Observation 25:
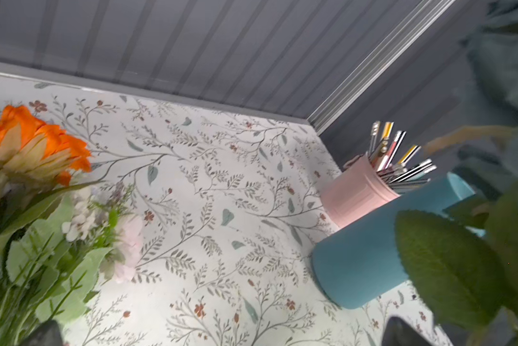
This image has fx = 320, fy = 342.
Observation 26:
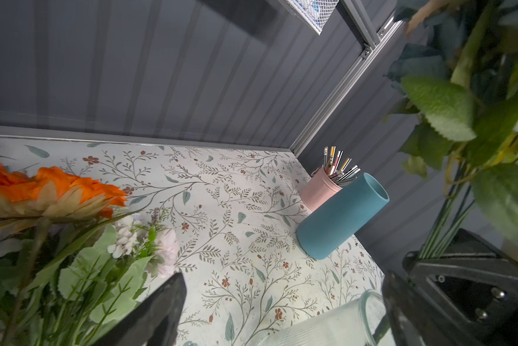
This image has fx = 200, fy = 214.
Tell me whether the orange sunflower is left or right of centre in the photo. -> Left
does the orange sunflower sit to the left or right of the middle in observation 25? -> Left
